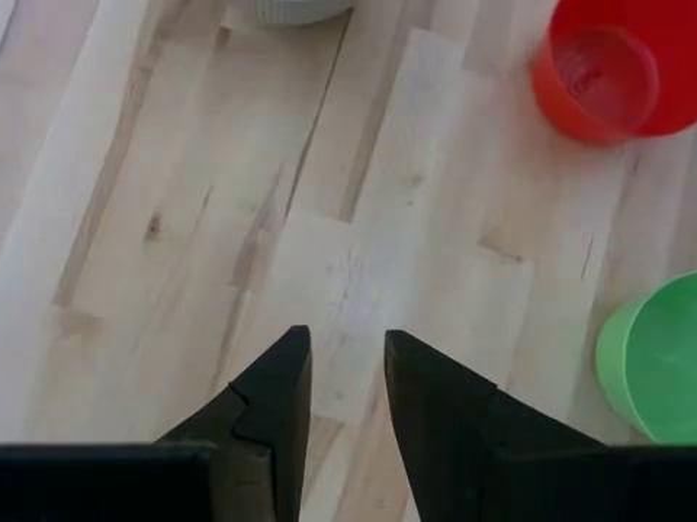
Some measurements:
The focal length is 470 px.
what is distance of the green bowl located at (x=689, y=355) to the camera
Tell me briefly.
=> The camera is separated from the green bowl located at (x=689, y=355) by 34.5 centimetres.
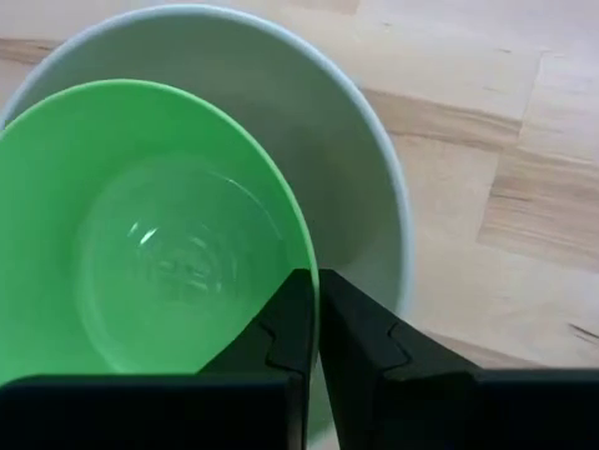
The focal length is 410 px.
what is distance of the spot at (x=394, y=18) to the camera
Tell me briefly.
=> The camera is separated from the spot at (x=394, y=18) by 18.7 centimetres.
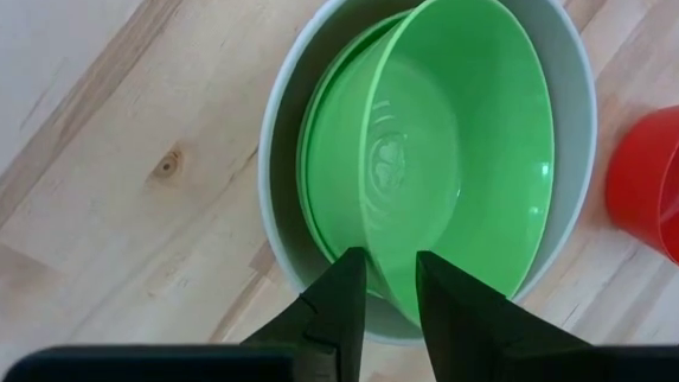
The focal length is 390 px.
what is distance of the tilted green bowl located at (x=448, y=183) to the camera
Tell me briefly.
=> The camera is separated from the tilted green bowl located at (x=448, y=183) by 17.4 centimetres.
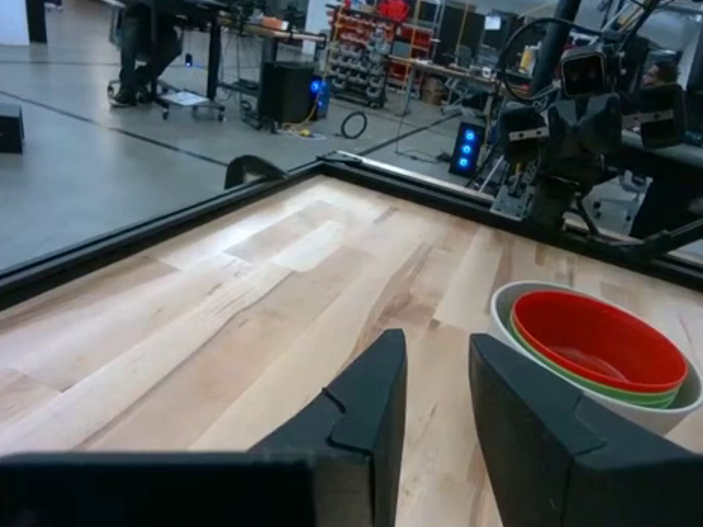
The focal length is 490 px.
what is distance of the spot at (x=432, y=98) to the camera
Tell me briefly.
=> The camera is separated from the spot at (x=432, y=98) by 439.6 centimetres.
